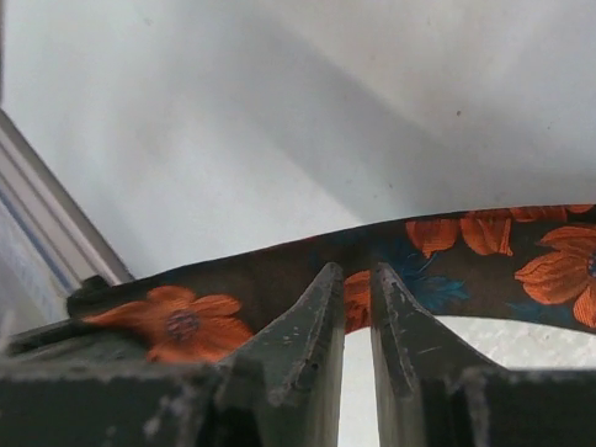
Camera distance of pixel column 574, row 218? Say it as you would aloud. Fourteen centimetres
Tell me the distance between pixel column 574, row 218 and pixel column 145, row 249. Say it as you would aloud. Twenty-four centimetres
Which object has the greater depth, pixel column 145, row 249 or pixel column 299, row 438? Pixel column 145, row 249
